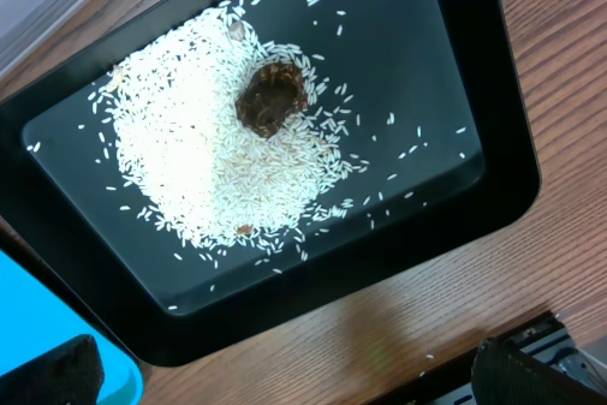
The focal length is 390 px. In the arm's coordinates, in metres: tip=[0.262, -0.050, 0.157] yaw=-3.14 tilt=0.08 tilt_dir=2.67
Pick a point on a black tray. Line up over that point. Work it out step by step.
Black tray: pixel (476, 190)
Where the gripper would land: (269, 156)
Gap right in the image ≈ 0.135 m
Gap up in the image ≈ -0.024 m
Image right, in the arm's axes = (cos(yaw), sin(yaw)) = (cos(-3.14), sin(-3.14)) = (-1.000, -0.002)
Image up, in the arm's axes = (-sin(yaw), cos(yaw)) = (0.002, -1.000)
Move = gap right × image right + gap up × image up = 0.135 × (-1.000, -0.002) + (-0.024) × (0.002, -1.000) = (-0.135, 0.024) m
Target = tip + move = (0.262, -0.050) + (-0.135, 0.024) = (0.127, -0.026) m
Length of the move = √((-0.135)² + 0.024²) = 0.137 m
Lined up before the move (within 0.02 m)? 0.137 ≥ 0.02, so no
